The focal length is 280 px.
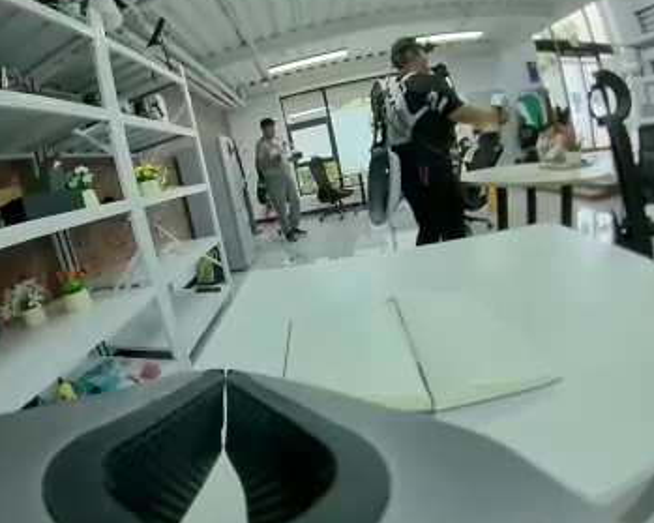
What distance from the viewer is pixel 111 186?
1.578 meters

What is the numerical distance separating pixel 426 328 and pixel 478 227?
323.2 centimetres

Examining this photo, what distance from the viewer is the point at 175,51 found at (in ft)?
7.028

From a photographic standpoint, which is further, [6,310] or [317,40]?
[317,40]

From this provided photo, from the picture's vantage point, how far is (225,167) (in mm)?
2665

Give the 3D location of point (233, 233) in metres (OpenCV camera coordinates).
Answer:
(-0.965, -0.292, 2.844)

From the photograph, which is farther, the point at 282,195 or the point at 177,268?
the point at 282,195

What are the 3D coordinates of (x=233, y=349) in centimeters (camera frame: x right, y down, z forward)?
(-12.9, 13.1, 38.8)

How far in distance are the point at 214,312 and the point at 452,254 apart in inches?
61.53

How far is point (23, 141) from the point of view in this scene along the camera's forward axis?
2.249ft

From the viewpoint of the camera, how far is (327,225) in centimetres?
448.0

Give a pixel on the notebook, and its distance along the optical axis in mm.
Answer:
(420, 347), 351 mm

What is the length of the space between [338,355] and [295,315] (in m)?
0.128

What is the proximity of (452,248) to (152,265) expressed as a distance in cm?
113.7

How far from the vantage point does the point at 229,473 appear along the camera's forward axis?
8.24 inches

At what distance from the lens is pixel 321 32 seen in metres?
3.210

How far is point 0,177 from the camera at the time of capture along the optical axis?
2.312 ft

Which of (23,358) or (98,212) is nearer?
(23,358)
